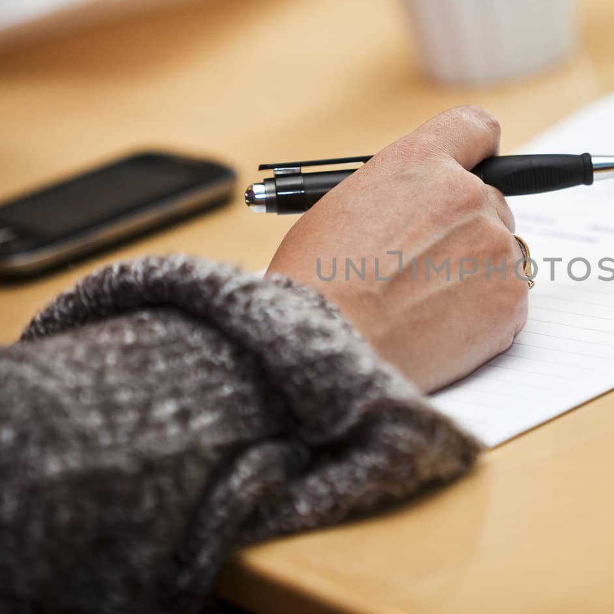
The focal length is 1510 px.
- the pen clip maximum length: 4 centimetres
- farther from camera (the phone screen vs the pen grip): the phone screen
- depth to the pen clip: 50 centimetres
